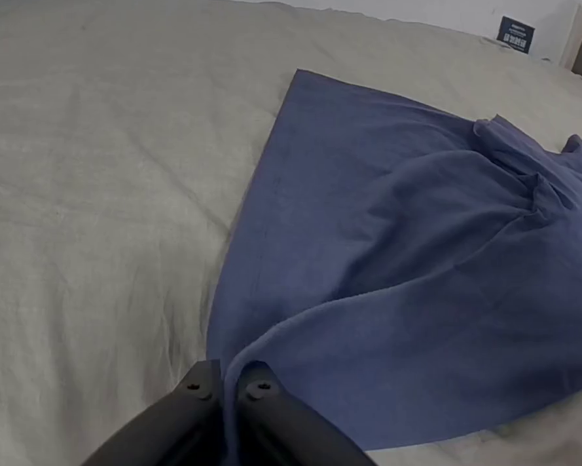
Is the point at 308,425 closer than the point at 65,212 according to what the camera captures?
Yes

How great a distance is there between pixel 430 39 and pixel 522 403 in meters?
0.905

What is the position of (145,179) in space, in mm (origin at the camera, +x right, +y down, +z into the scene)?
(-111, -41, 267)

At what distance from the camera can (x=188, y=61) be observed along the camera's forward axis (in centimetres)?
43.8

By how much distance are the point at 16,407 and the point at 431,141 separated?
411mm

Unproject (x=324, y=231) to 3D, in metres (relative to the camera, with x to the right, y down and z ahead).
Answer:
(0.023, -0.001, 0.250)

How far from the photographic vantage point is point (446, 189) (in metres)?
0.305

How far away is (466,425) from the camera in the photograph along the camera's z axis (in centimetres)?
17.7

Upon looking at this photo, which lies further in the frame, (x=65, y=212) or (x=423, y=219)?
(x=423, y=219)

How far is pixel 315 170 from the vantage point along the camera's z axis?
300 millimetres

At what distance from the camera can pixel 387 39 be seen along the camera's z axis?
0.732 metres

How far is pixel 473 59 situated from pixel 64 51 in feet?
2.824

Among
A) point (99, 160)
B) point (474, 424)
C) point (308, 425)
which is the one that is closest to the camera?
point (308, 425)

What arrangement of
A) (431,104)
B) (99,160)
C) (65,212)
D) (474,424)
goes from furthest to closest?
(431,104) > (99,160) > (65,212) > (474,424)

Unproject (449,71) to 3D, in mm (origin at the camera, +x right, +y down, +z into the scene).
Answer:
(312, -296, 633)

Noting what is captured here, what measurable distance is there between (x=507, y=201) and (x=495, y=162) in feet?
0.266

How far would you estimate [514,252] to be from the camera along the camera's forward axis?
250 millimetres

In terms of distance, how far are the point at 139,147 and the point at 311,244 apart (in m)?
0.171

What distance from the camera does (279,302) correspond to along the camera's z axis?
20.0cm

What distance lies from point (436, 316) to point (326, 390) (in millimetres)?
83

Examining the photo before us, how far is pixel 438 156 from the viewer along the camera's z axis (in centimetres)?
33.0

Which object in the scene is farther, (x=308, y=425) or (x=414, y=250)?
(x=414, y=250)

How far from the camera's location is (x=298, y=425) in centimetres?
8.0
